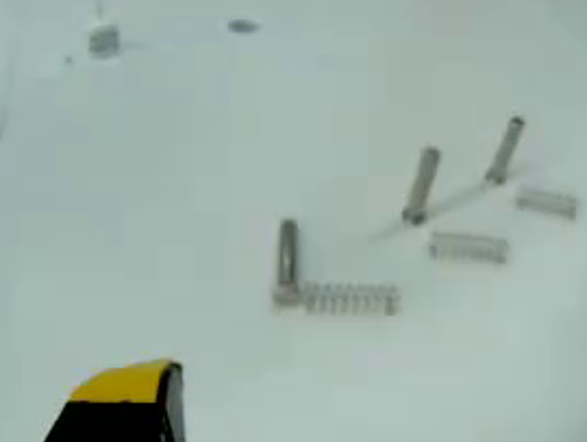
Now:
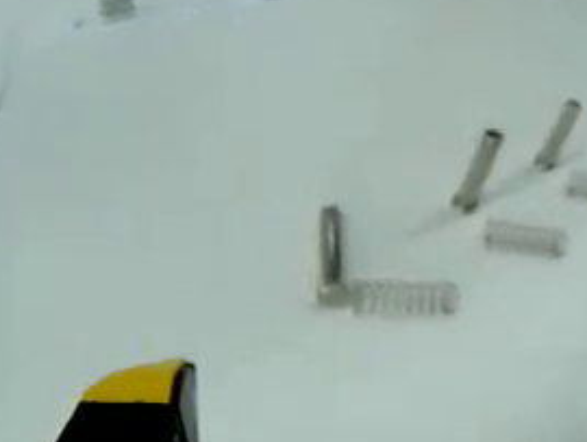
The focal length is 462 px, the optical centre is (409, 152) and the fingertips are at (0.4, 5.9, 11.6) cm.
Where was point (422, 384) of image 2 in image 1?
[365, 375]
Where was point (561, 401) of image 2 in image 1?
[500, 395]
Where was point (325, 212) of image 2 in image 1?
[283, 225]
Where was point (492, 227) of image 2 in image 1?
[436, 237]
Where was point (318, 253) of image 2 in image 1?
[276, 262]
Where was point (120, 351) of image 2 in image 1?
[103, 354]
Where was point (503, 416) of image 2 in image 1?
[441, 407]
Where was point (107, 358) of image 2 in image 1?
[92, 359]
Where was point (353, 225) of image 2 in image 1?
[309, 236]
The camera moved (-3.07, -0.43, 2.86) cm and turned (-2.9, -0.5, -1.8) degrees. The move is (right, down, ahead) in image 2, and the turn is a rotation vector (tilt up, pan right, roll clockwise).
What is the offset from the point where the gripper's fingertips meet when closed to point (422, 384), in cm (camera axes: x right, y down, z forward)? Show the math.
Match in image 1: (365, 375)
Lens distortion: too large to triangulate
Depth by eye ≈ 19.5 cm
Right of the camera ≈ 0.6 cm
Down from the camera ≈ 10.7 cm
Offset = (right, down, depth) - fingertips = (0.6, 10.7, 19.5) - (0.4, 5.9, 11.6) = (0.2, 4.8, 7.9) cm
Between the fingers? no
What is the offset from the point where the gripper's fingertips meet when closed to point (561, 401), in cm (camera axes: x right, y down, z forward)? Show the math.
Match in image 1: (500, 395)
Lens distortion: too large to triangulate
Depth by eye ≈ 19.9 cm
Right of the camera ≈ 7.6 cm
Down from the camera ≈ 12.5 cm
Offset = (right, down, depth) - fingertips = (7.6, 12.5, 19.9) - (0.4, 5.9, 11.6) = (7.2, 6.6, 8.3) cm
Between the fingers? no
